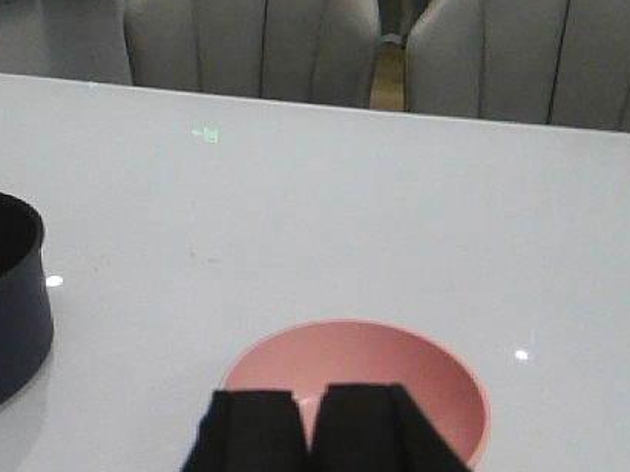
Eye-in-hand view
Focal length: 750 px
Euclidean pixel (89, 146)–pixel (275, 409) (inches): 30.1
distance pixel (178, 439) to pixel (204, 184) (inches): 13.7
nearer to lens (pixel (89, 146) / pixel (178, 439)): pixel (178, 439)
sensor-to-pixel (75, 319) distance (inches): 20.6
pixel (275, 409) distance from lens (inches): 4.0
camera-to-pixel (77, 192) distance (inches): 28.1
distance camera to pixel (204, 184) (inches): 28.8
